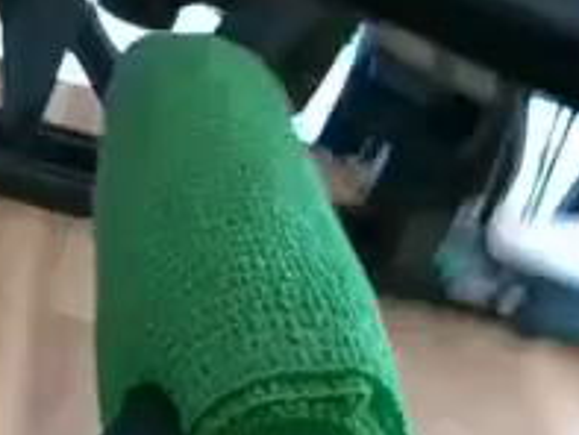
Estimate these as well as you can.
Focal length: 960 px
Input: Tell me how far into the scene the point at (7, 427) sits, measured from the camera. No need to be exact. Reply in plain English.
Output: Roughly 40 cm.
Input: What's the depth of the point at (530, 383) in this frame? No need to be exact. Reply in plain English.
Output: The depth is 59 cm.
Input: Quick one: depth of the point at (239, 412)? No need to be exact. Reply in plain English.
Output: 9 cm, roughly.
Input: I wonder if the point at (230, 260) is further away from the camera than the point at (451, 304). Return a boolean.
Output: false
